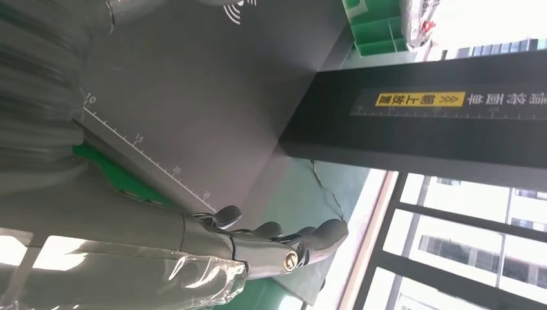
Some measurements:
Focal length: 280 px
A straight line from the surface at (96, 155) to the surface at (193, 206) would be 10.7 cm long.
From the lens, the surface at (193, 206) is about 30.1 cm away.
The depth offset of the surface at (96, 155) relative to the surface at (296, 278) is -32.0 cm.
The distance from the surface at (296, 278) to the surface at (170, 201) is 36.3 cm.
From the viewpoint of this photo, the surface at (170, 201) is 28.5 cm away.
